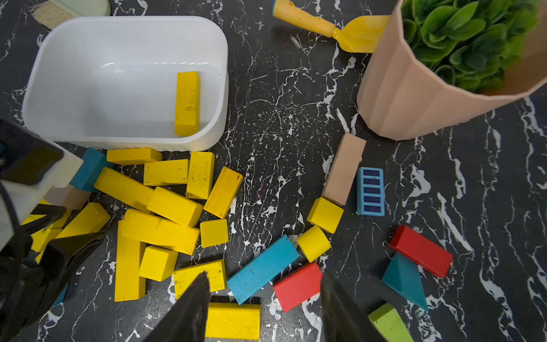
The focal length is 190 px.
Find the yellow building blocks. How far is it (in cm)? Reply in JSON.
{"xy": [159, 228], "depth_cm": 23.9}
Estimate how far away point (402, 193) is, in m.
0.259
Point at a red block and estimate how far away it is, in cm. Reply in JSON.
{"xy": [297, 285], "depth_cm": 22.8}
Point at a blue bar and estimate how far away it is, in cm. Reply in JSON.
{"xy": [261, 270], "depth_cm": 23.2}
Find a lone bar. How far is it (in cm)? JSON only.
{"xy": [186, 104], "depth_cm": 27.8}
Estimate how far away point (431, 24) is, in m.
0.170
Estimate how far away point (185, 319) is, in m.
0.063
